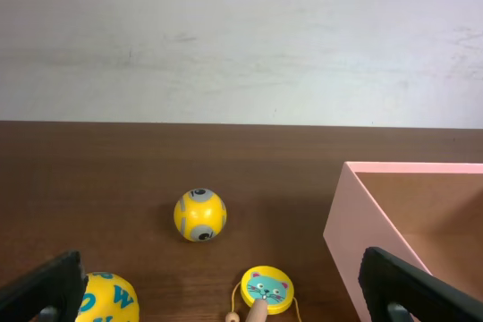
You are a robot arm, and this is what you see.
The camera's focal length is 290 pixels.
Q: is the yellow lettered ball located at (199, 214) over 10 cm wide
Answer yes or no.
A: No.
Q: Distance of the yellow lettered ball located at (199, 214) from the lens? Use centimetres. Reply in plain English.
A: By my estimate, the yellow lettered ball located at (199, 214) is 30.5 cm from the camera.
